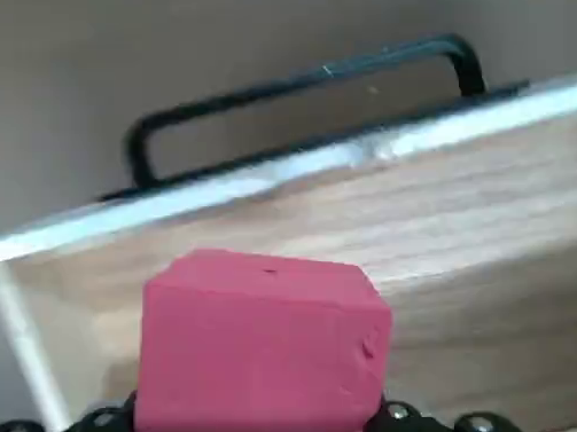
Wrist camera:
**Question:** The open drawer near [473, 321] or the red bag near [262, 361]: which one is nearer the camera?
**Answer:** The red bag is the nearer one.

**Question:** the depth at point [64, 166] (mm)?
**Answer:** That's 366 mm.

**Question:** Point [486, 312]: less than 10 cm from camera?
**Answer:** No

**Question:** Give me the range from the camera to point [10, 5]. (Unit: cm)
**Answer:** The camera is 33.7 cm from point [10, 5].

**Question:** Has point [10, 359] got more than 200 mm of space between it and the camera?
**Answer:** Yes

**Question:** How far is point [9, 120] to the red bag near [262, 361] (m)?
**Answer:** That's roughly 0.355 m.

